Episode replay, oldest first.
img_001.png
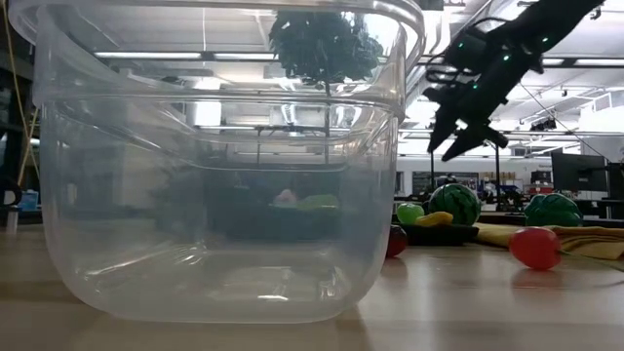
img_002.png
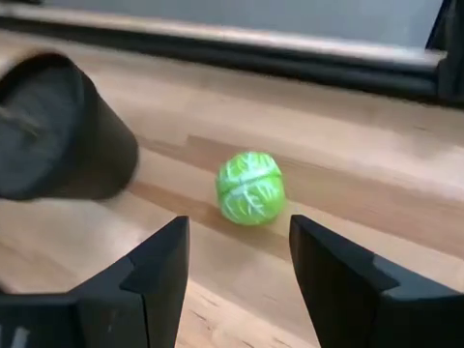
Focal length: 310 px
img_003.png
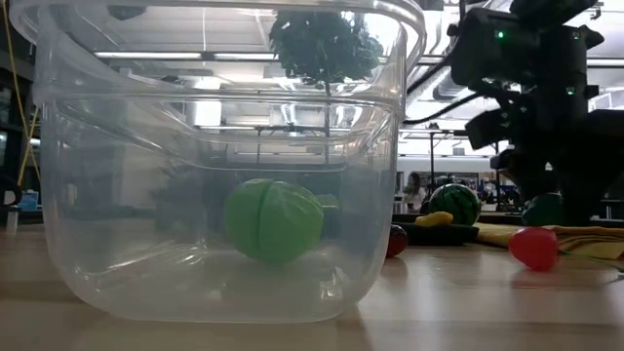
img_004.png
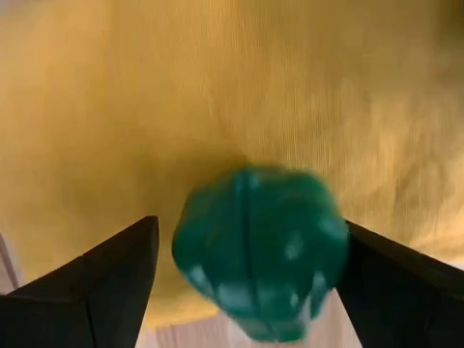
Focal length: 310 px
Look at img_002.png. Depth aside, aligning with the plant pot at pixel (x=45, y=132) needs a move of 14 cm left and 0 cm up.
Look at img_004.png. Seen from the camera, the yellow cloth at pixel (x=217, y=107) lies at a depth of 10 cm.
